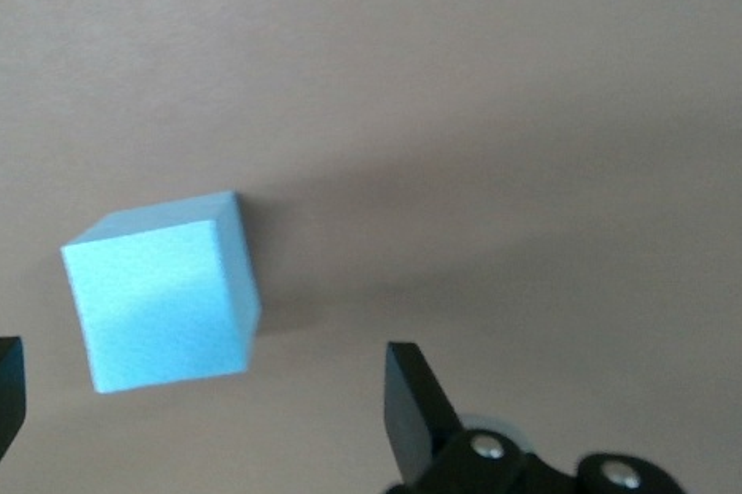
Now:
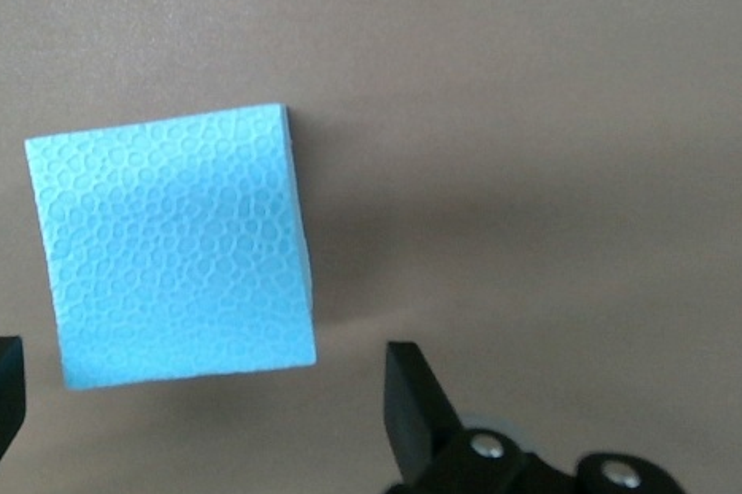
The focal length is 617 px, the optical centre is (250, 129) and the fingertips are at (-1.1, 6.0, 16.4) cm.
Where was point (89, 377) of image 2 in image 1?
[111, 387]
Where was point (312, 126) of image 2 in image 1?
[256, 203]
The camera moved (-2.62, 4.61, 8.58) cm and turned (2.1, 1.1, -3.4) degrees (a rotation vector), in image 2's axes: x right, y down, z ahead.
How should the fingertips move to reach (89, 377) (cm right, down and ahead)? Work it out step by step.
Match in image 1: (111, 387)
Lens distortion: small, but there's too little parallax to triangulate reliably
Depth by eye ≈ 14.6 cm
Right of the camera = (x - centre x) × depth / focal length = (89 - 250) × 14.6 / 617 = -3.8 cm
Down from the camera = (y - centre y) × depth / focal length = (377 - 129) × 14.6 / 617 = 5.9 cm
Offset = (right, down, depth) - fingertips = (-3.8, 5.9, 14.6) - (-1.1, 6.0, 16.4) = (-2.7, -0.1, -1.8) cm
Is that point where the fingertips would close? maybe
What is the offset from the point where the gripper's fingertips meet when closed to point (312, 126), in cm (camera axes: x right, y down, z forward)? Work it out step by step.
Match in image 1: (256, 203)
Lens distortion: small
With the camera's turn undone = (256, 203) rotated by (-2.1, -1.1, 3.4) degrees = (239, 226)
Shift in y = 226 - 126 = 100 px
Pixels from centre = 226 - 129 = 97 px
Depth = (focal length × move down - pixels from centre × move ahead) / shift = (617 × 4.61 - 97 × 8.58) / 100 = (2844.37 - 832.26) / 100 = 2012.11 / 100 = 20.1 cm
Right of the camera = (x - centre x) × depth / focal length = (312 - 250) × 20.1 / 617 = 2.0 cm
Down from the camera = (y - centre y) × depth / focal length = (126 - 129) × 20.1 / 617 = -0.1 cm
Offset = (right, down, depth) - fingertips = (2.0, -0.1, 20.1) - (-1.1, 6.0, 16.4) = (3.1, -6.1, 3.7) cm
Is that point where the fingertips would close? no
